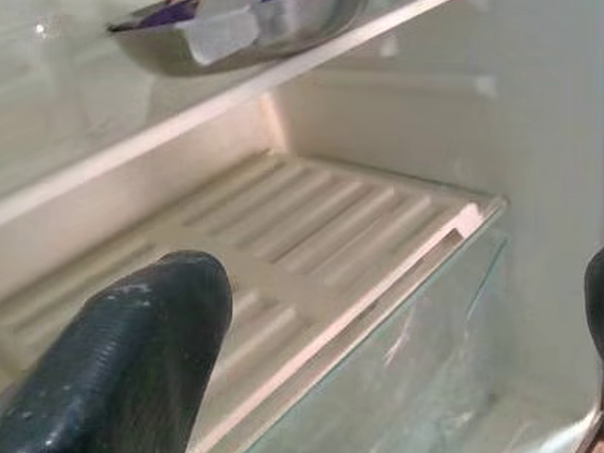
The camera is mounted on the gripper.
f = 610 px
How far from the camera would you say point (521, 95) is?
around 0.401m
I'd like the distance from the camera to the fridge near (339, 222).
around 0.461m
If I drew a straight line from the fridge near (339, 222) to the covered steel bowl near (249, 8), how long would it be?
around 0.213m
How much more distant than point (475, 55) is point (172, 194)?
around 0.146m
